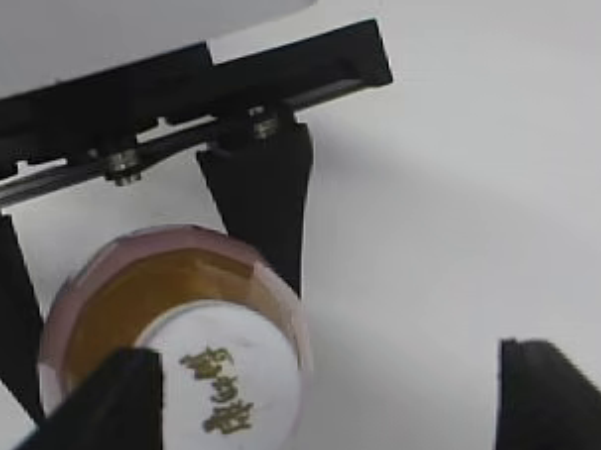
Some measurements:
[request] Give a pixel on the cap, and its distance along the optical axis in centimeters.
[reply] column 221, row 399, 16.0 centimeters
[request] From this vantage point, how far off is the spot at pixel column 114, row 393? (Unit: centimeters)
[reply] 10.3 centimeters
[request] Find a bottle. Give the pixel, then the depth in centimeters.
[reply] column 104, row 314, 20.2 centimeters
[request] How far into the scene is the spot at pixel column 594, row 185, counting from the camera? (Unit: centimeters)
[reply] 44.5 centimeters
